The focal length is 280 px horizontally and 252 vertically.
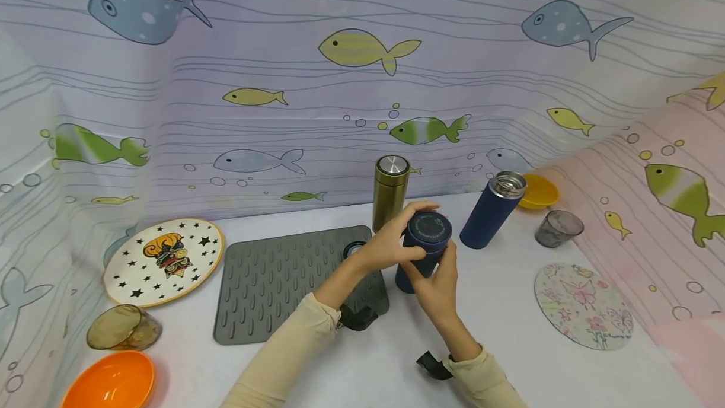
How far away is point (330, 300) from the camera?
1.192 feet

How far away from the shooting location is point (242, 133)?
491 mm

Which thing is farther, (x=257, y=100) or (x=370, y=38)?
(x=257, y=100)

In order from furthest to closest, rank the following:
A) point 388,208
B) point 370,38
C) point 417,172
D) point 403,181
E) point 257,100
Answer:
point 417,172 > point 388,208 > point 403,181 > point 257,100 > point 370,38

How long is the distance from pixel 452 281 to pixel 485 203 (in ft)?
0.691

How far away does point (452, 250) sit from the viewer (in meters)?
0.416

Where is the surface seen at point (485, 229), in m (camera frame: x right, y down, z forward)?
(0.258, 0.061, 0.573)

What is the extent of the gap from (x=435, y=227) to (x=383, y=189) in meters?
0.164

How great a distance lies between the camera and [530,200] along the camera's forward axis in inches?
27.74

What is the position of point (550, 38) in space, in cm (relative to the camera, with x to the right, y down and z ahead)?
(30.4, -29.8, 44.2)

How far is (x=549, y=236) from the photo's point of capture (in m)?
0.615

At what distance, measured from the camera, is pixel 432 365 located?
1.343ft

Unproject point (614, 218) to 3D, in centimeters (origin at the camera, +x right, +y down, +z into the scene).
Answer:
(52.5, 3.4, 56.0)

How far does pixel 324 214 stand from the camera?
68.5cm

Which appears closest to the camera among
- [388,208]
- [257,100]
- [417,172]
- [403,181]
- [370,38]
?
[370,38]

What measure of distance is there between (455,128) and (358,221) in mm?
307

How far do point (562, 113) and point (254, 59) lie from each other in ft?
1.778

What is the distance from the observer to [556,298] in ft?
1.768

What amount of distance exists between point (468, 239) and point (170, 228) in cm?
66.5

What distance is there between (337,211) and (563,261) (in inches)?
20.75

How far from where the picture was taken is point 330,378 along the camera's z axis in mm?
474

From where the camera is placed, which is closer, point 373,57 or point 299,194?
point 373,57

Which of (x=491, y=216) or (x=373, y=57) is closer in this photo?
(x=373, y=57)
